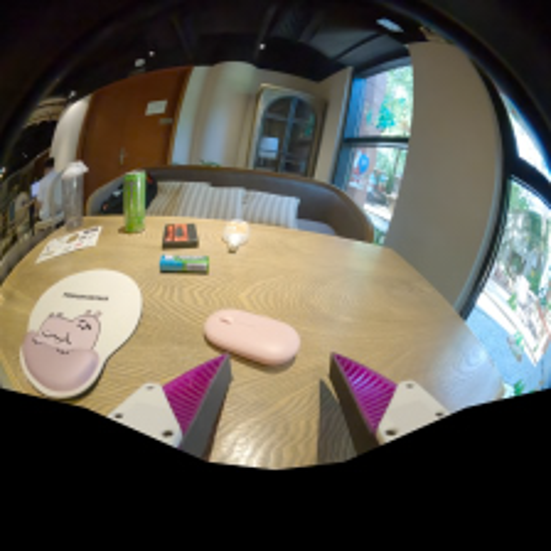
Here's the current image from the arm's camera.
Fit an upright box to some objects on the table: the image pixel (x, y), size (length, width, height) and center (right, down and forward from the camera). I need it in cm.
- pink computer mouse: [264, 340]; [10.0, 5.3, 2.0]; [-2.6, 6.9, 22.8] cm

